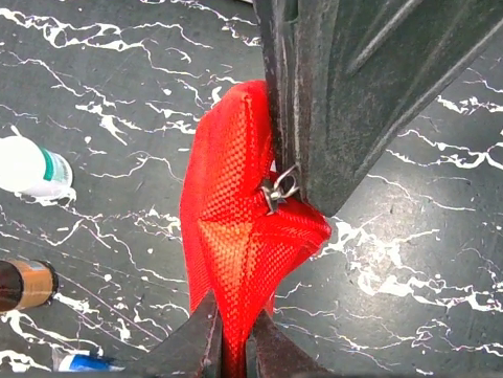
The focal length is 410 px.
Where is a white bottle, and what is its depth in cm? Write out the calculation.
Pixel: (21, 167)
Opposite edges: (13, 192), (25, 139)
Size in pixels = √((25 − 13)² + (192 − 139)²) = 54 px
Actual size ≈ 4.4 cm
Distance = focal length × actual size / size in pixels = 410 × 4.4 / 54 = 33.4 cm
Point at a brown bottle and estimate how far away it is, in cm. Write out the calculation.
Pixel: (2, 285)
Opposite edges: (3, 261), (3, 311)
Size in pixels = 311 − 261 = 50 px
Actual size ≈ 4.1 cm
Distance = focal length × actual size / size in pixels = 410 × 4.1 / 50 = 33.6 cm
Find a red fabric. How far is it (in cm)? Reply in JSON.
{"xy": [242, 250], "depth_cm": 10.4}
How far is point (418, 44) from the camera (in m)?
0.09
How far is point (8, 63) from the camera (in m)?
0.41
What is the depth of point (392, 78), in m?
0.10
